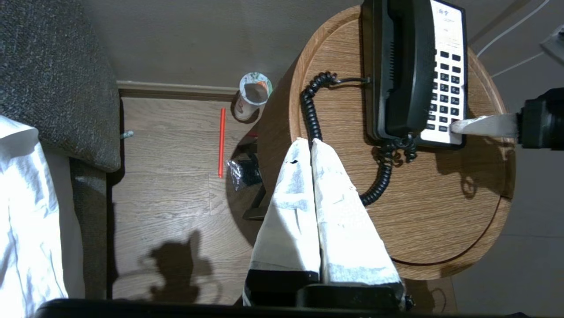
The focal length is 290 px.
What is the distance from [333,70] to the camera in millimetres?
382

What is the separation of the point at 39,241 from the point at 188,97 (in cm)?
67.7

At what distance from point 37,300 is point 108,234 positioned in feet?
1.790

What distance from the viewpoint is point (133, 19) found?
1.745ft

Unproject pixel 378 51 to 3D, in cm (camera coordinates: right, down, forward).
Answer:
(12.3, -14.3, 35.9)

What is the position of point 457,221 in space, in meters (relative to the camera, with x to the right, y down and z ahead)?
(0.257, 0.083, 0.411)

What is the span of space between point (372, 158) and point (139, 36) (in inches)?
20.89

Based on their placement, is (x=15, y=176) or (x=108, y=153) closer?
(x=15, y=176)

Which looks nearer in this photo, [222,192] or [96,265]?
[96,265]

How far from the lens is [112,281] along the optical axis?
2.458 ft

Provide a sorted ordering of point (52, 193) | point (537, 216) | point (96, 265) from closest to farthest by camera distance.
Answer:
1. point (52, 193)
2. point (96, 265)
3. point (537, 216)

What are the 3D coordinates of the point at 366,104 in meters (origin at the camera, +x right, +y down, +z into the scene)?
(0.113, -0.078, 0.375)

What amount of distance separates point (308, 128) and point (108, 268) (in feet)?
2.347

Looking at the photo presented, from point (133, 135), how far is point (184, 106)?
6.95 inches

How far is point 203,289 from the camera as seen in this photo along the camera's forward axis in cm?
82.2

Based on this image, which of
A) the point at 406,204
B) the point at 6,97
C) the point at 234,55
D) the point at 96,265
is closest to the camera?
the point at 6,97

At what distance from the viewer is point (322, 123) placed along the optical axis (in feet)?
1.185

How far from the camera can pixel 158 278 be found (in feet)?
2.584

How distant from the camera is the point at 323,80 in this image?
1.171 ft

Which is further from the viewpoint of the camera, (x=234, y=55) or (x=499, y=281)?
(x=499, y=281)

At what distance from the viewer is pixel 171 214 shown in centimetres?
83.0

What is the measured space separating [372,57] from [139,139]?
2.377ft

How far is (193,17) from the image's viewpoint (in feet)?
1.795
